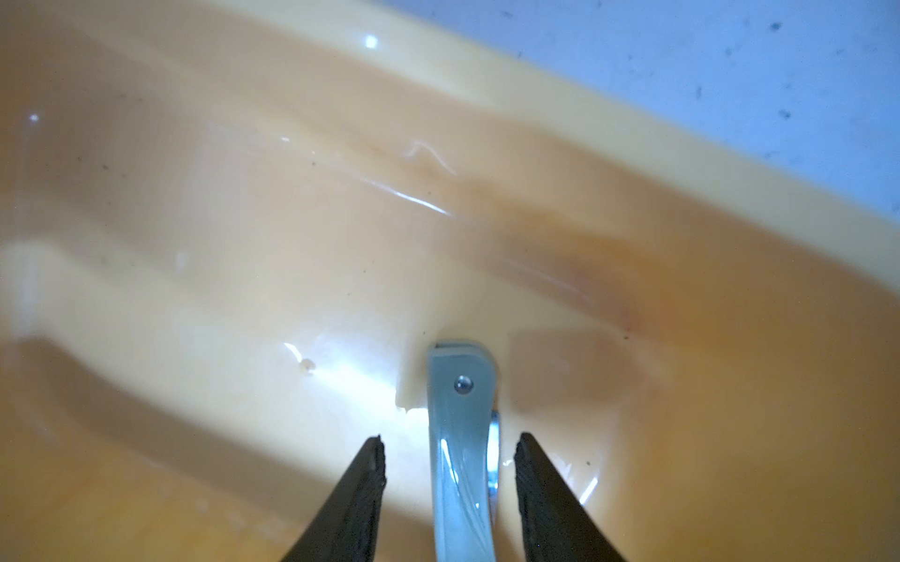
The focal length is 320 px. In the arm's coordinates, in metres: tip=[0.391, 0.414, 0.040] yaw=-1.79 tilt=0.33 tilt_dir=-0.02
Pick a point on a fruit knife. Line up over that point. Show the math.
Fruit knife: pixel (460, 439)
Spot straight below the gripper: (448, 449)
Offset right in the picture ≈ 0.003 m
Offset up in the picture ≈ 0.003 m
Picture right, in the arm's axes = (cos(yaw), sin(yaw)) = (cos(-1.79), sin(-1.79)) = (-0.217, -0.976)
Picture up, in the arm's axes = (-sin(yaw), cos(yaw)) = (0.976, -0.217)
Move = offset right × picture right + offset up × picture up = 0.003 × (-0.217, -0.976) + 0.003 × (0.976, -0.217) = (0.002, -0.004) m
New position = tip + move = (0.391, 0.414) + (0.002, -0.004) = (0.393, 0.410) m
Length of the move = √(0.002² + (-0.004)²) = 0.004 m
Already lined up (within 0.02 m)? 0.004 < 0.02, so yes
